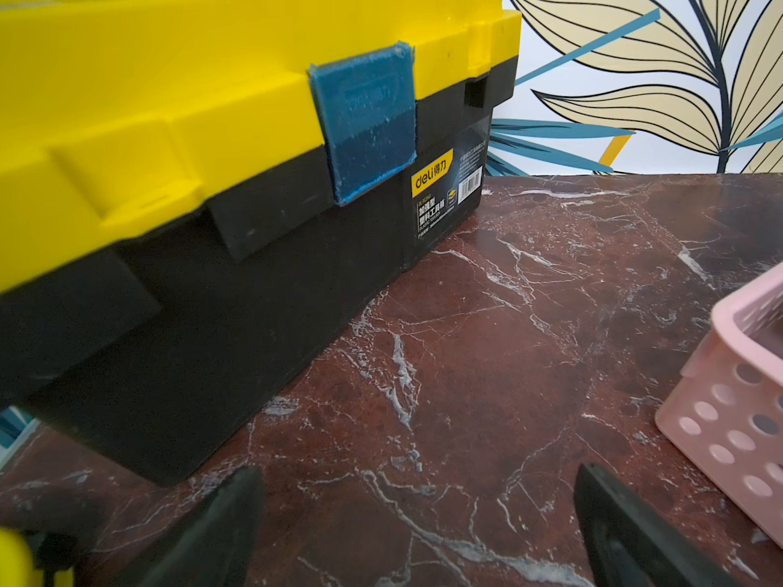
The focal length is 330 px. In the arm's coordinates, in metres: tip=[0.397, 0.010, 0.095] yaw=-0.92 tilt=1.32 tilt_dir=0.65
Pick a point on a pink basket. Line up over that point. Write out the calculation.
Pink basket: at (756, 422)
Where the gripper would land: (418, 556)
Error right in the picture ≈ 0.147 m
Error up in the picture ≈ 0.034 m
Picture right, in the arm's axes = (cos(yaw), sin(yaw)) = (cos(-0.92), sin(-0.92)) = (0.606, -0.796)
Picture up, in the arm's axes = (-sin(yaw), cos(yaw)) = (0.796, 0.606)
Move = error right × picture right + error up × picture up = 0.147 × (0.606, -0.796) + 0.034 × (0.796, 0.606) = (0.116, -0.096) m
New position = tip + move = (0.397, 0.010) + (0.116, -0.096) = (0.513, -0.086) m
Length of the move = √(0.116² + (-0.096)²) = 0.151 m
Lined up to begin with (within 0.02 m)? 0.151 ≥ 0.02, so no
